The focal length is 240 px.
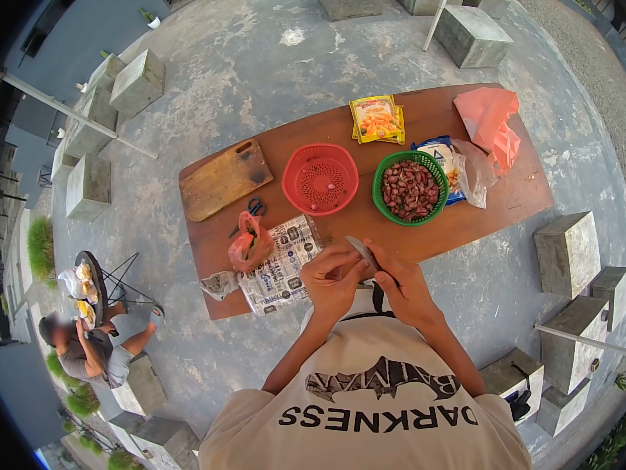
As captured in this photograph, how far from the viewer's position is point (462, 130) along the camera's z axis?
0.702m

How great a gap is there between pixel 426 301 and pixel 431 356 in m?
0.095

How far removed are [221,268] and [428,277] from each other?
123.1 centimetres

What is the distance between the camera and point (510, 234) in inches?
51.78

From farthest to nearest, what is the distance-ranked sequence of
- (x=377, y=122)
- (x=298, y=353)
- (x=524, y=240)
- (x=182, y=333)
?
(x=182, y=333), (x=524, y=240), (x=377, y=122), (x=298, y=353)

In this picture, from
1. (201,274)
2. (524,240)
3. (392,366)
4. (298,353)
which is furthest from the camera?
(524,240)

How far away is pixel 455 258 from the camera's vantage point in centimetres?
138.0

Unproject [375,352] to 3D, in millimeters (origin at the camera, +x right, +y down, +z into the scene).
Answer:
(93, 183, 332)

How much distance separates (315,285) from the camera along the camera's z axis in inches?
12.88

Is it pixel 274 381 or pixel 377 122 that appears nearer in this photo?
pixel 274 381

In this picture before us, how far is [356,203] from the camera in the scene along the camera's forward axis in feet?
2.464

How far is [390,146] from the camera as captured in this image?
2.511 feet

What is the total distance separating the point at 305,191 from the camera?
2.591 ft

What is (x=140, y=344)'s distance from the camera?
1.444m

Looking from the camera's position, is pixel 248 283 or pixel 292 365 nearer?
pixel 292 365

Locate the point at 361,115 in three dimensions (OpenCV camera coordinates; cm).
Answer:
(16.0, -40.8, 73.7)

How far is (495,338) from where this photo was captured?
1.292 m

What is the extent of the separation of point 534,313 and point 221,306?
2.239 metres

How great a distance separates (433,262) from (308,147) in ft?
3.725

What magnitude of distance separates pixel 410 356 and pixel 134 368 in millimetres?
2318

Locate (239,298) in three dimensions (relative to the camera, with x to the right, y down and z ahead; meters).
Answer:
(-0.258, 0.220, 0.794)

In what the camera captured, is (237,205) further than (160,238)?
No

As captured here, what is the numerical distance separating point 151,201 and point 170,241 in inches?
17.20
